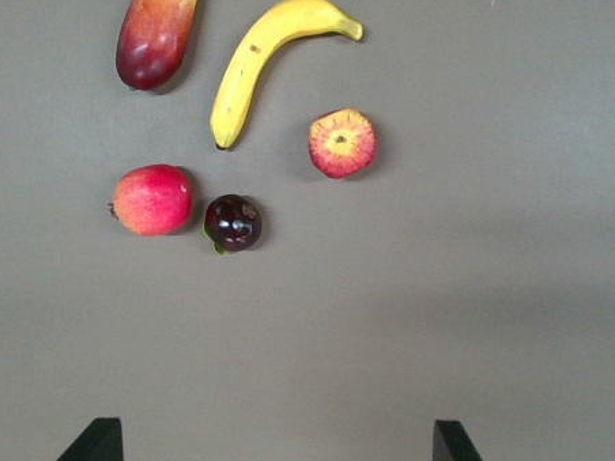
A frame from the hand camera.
1. How far is it from the fingertips to the pinkish-red oval fruit at <153, 195>?
40.3 centimeters.
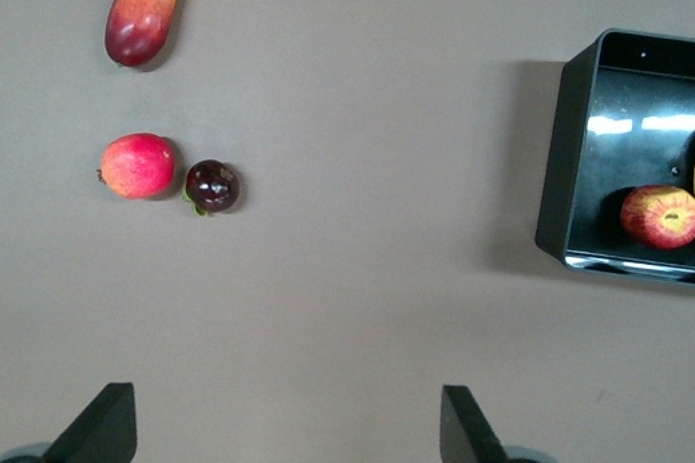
2. How far is it from the fingertips to the dark plum at <210, 182>?
43.9 centimeters.
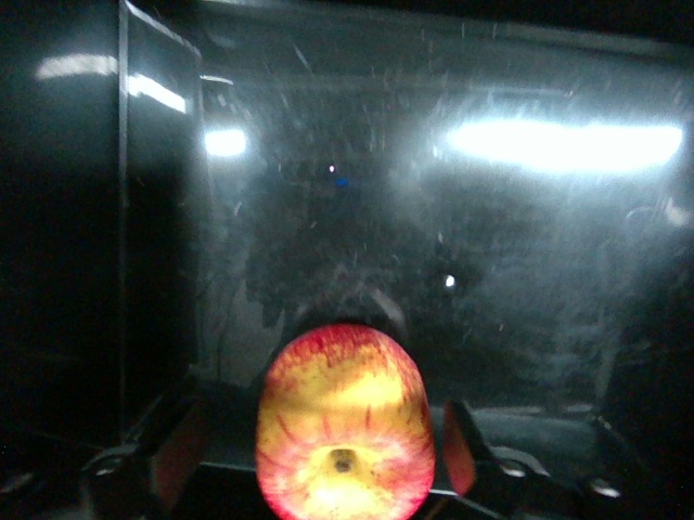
3. How far is it from the fingertips to the apple at <345, 438>?
3.2 centimeters.
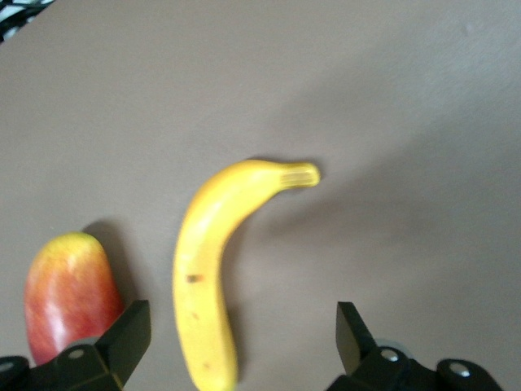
4. How far is it from the fingertips to the apple at <73, 301>?
13.3 centimeters.
